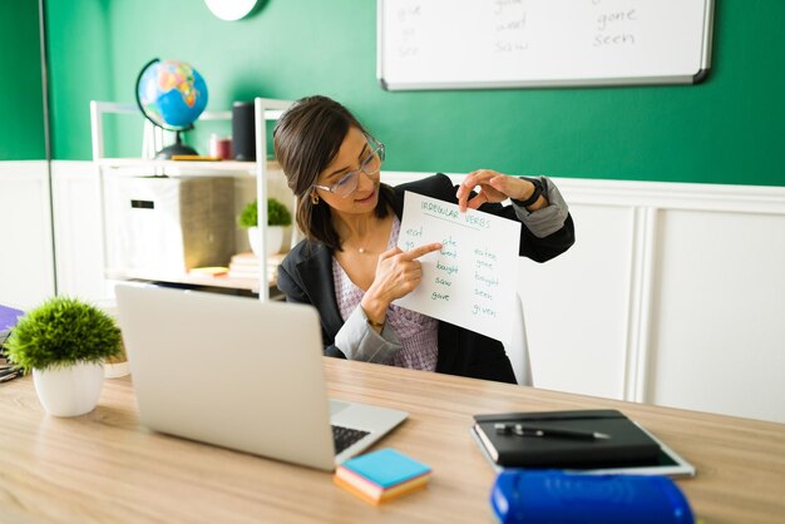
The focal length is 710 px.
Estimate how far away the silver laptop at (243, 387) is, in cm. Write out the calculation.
Edge pixels: (126, 354), (405, 413)
True size across the view ≈ 36.4 cm
Size in the image = √((405 − 126)² + (413 − 354)²) = 285 px
Depth = focal length × true size ÷ size in the image = 710 × 36.4 ÷ 285 = 90.7 cm
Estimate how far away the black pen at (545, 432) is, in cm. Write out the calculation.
Edge pixels: (494, 428), (609, 436)
True size across the view ≈ 14.7 cm
Size in the image = √((609 − 494)² + (436 − 428)²) = 115 px
Depth = focal length × true size ÷ size in the image = 710 × 14.7 ÷ 115 = 90.8 cm
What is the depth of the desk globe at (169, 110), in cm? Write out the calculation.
Edge pixels: (170, 60), (170, 159)
True size across the view ≈ 37.8 cm
Size in the image = 159 − 60 = 99 px
Depth = focal length × true size ÷ size in the image = 710 × 37.8 ÷ 99 = 271.1 cm
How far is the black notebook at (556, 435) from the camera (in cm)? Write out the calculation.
Edge pixels: (484, 447), (654, 440)
True size across the view ≈ 21.5 cm
Size in the image = √((654 − 484)² + (447 − 440)²) = 170 px
Depth = focal length × true size ÷ size in the image = 710 × 21.5 ÷ 170 = 89.8 cm
